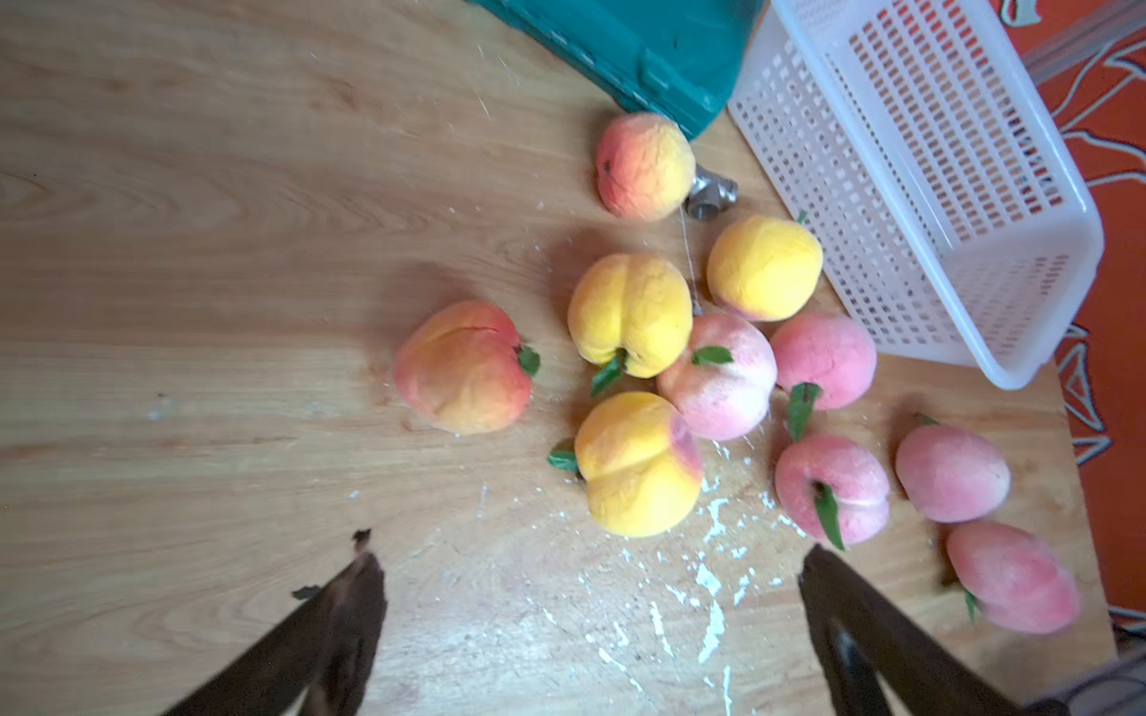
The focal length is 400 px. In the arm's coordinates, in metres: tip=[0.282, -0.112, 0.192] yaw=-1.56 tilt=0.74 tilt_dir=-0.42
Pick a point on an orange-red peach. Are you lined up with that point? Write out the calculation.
Orange-red peach: at (463, 381)
Going straight down, the gripper lands at: (481, 483)
Error right in the image ≈ -0.019 m
Error up in the image ≈ 0.054 m
Image right, in the arm's axes = (cos(yaw), sin(yaw)) = (cos(-1.56), sin(-1.56)) = (0.011, -1.000)
Image up, in the arm's axes = (-sin(yaw), cos(yaw)) = (1.000, 0.011)
Move = error right × image right + error up × image up = -0.019 × (0.011, -1.000) + 0.054 × (1.000, 0.011) = (0.054, 0.020) m
Goal = tip + move = (0.282, -0.112) + (0.054, 0.020) = (0.336, -0.092) m
Length of the move = √(0.054² + 0.020²) = 0.058 m
Lined up (within 0.02 m)? 0.058 ≥ 0.02, so no
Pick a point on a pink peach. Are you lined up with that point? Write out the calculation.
Pink peach: at (825, 458)
Going straight down, the gripper lands at: (481, 483)
Error right in the image ≈ 0.237 m
Error up in the image ≈ 0.010 m
Image right, in the arm's axes = (cos(yaw), sin(yaw)) = (cos(-1.56), sin(-1.56)) = (0.011, -1.000)
Image up, in the arm's axes = (-sin(yaw), cos(yaw)) = (1.000, 0.011)
Move = error right × image right + error up × image up = 0.237 × (0.011, -1.000) + 0.010 × (1.000, 0.011) = (0.013, -0.237) m
Goal = tip + move = (0.282, -0.112) + (0.013, -0.237) = (0.295, -0.349) m
Length of the move = √(0.013² + (-0.237)²) = 0.237 m
Lined up (within 0.02 m)? 0.237 ≥ 0.02, so no
